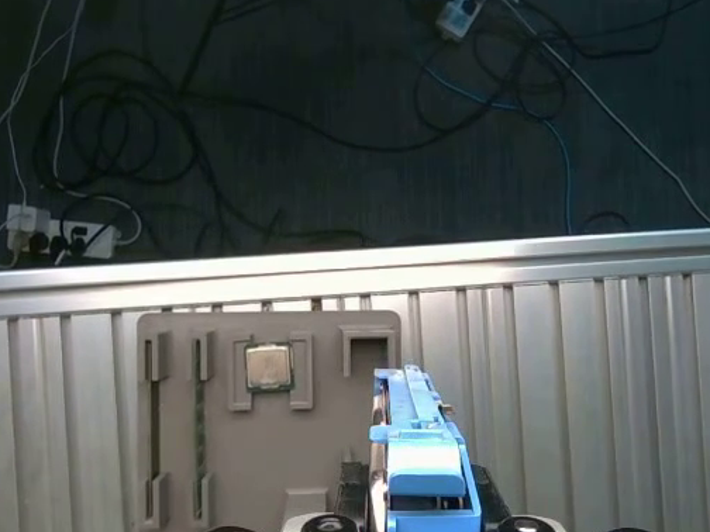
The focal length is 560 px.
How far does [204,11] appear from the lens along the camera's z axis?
4.275 feet

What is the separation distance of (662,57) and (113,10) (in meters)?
1.306

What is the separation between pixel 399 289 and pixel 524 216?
3.060ft

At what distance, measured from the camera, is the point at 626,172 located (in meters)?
1.316

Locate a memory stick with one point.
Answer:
(199,411)

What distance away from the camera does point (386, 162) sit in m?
1.301

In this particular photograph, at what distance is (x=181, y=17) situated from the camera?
130.1cm

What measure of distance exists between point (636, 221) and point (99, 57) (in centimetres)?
131.3

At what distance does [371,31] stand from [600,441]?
1.118m

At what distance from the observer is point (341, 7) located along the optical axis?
4.302ft

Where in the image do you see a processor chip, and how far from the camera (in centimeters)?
(268, 366), 43.4 centimeters

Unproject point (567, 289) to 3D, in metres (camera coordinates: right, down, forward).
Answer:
(0.179, 0.020, 0.462)

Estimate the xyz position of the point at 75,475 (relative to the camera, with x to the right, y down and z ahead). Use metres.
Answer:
(-0.220, 0.165, 0.443)

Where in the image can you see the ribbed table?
[633, 397]

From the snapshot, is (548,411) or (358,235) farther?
(358,235)

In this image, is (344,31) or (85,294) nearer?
(85,294)

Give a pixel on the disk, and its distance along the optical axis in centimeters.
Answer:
(417,472), 12.2 centimeters

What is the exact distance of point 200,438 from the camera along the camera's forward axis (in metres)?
0.437

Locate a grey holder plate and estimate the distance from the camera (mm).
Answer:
[212, 355], 437 mm

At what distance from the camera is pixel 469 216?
4.273 ft

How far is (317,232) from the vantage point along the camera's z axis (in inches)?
50.63
